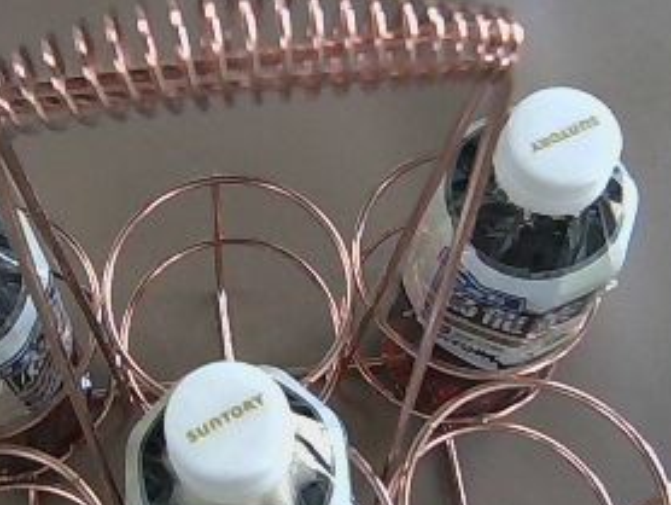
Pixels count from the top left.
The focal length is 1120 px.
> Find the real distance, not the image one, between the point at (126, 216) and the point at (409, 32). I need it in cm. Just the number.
35.5
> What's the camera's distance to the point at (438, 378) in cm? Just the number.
42.4
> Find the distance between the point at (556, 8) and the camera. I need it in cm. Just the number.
58.6
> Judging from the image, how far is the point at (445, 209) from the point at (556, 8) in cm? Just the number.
28.8
